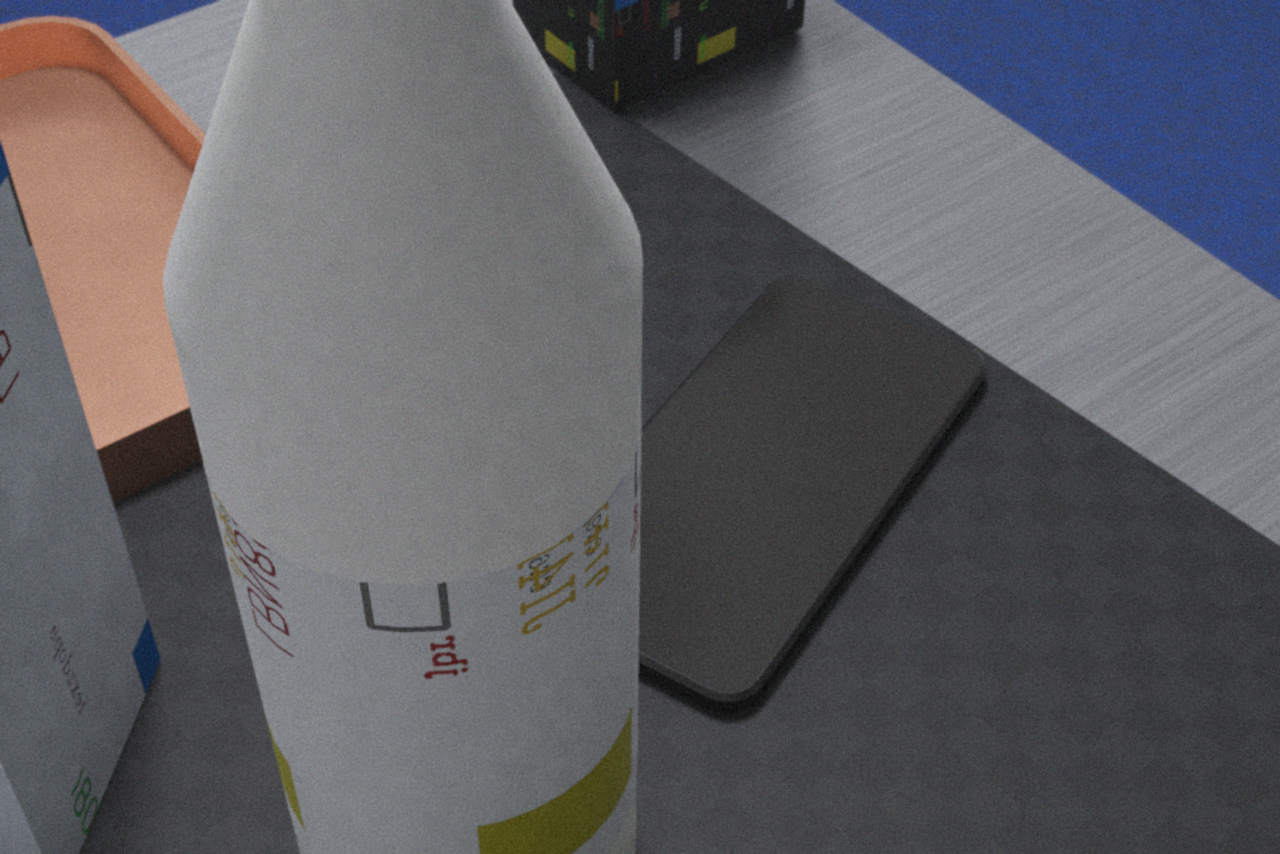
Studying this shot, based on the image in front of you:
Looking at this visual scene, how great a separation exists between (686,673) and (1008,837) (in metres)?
0.087

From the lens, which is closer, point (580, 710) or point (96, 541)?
point (580, 710)

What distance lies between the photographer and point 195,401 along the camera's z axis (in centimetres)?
27.7

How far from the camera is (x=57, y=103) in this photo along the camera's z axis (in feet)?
2.034

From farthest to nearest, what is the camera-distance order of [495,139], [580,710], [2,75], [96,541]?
[2,75]
[96,541]
[580,710]
[495,139]

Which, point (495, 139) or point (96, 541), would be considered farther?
point (96, 541)

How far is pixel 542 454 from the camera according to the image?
0.886 ft

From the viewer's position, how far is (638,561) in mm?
331

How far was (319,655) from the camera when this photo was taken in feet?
0.986

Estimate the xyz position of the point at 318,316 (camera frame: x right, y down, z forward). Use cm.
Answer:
(-4.6, -1.6, 25.0)

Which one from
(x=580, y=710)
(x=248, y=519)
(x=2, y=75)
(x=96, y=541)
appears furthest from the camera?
(x=2, y=75)

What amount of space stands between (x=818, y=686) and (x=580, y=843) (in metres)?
0.112

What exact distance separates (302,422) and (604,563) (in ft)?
0.223

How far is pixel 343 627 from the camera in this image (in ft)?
0.956

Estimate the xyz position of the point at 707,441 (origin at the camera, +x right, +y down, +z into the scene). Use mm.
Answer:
(19, 4, 500)

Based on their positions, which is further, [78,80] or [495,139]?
[78,80]

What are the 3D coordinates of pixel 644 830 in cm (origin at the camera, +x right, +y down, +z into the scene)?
(0.1, 9.7, 42.1)

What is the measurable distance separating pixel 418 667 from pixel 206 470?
0.160 feet

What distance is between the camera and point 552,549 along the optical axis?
0.942 feet

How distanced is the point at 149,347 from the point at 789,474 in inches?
7.80

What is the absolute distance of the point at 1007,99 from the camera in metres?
1.692

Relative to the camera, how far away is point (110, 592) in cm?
41.6

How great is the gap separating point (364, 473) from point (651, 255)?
317 millimetres
